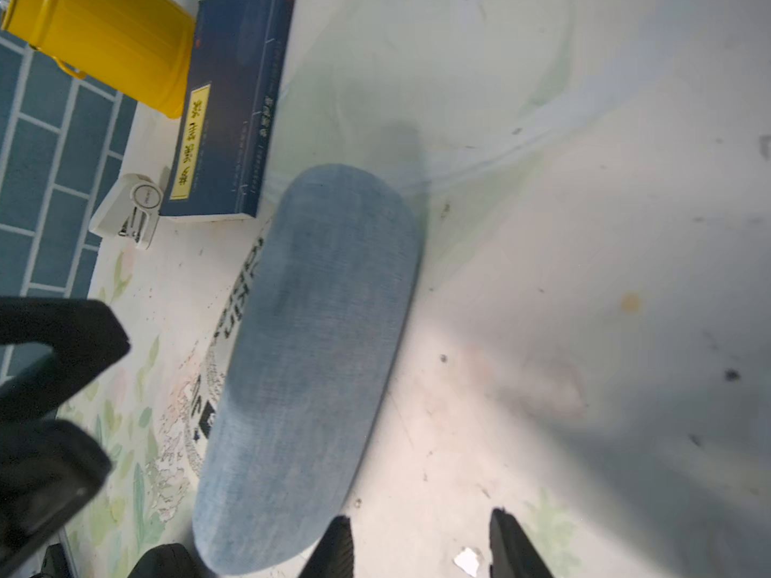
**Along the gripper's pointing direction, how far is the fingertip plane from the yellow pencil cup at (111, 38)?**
290 mm

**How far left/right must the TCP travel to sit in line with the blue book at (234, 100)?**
144 mm to the left

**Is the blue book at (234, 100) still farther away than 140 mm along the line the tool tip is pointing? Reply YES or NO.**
YES

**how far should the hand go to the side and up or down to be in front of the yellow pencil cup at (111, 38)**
250 mm to the left and 148 mm up

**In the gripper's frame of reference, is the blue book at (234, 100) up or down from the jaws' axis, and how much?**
106 mm up

